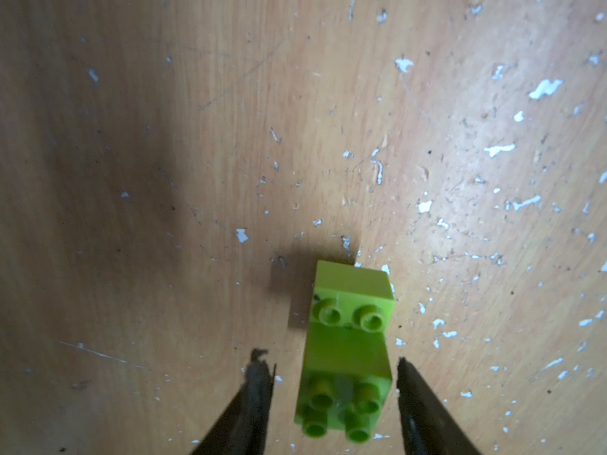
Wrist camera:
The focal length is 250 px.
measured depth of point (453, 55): 3.5 inches
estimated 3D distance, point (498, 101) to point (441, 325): 4.4 inches
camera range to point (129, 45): 4.0 inches
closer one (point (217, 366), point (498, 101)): point (498, 101)
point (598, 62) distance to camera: 3.3 inches
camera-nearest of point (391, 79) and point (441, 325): point (391, 79)
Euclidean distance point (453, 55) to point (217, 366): 7.9 inches
